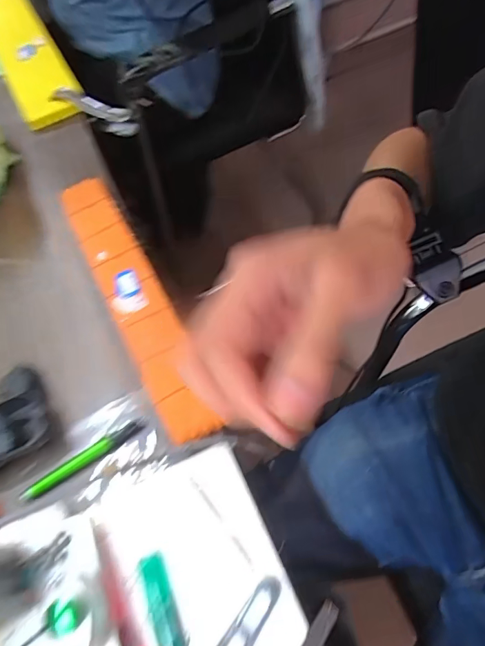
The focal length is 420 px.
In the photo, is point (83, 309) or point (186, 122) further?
point (186, 122)

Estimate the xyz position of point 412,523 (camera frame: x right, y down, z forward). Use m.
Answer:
(0.174, 0.206, 0.402)

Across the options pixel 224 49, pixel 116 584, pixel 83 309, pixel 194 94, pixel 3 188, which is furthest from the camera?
pixel 194 94

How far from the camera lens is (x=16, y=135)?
2.004 feet

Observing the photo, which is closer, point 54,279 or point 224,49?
point 54,279

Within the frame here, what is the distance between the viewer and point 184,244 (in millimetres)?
1500

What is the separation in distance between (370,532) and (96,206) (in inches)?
18.49

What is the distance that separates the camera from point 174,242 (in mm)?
1477

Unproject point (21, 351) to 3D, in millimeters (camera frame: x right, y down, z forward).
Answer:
(-222, 31, 453)

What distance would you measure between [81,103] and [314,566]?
0.656 metres

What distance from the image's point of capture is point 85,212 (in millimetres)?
513

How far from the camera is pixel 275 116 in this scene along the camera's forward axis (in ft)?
2.861

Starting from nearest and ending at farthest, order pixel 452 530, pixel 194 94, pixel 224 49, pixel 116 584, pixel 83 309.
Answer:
pixel 116 584, pixel 452 530, pixel 83 309, pixel 224 49, pixel 194 94

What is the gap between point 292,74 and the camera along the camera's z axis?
798 millimetres

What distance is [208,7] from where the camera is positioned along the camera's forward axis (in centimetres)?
76.2

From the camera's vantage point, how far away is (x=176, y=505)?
1.156 ft

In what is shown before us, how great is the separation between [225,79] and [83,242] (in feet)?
1.451

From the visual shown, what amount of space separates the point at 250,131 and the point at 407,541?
0.787 meters

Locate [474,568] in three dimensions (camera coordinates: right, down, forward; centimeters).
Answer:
(21.5, 22.8, 35.6)

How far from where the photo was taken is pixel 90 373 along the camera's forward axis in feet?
1.414

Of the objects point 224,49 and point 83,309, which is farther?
point 224,49

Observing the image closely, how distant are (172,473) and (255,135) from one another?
753 mm

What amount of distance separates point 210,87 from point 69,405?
2.139 ft
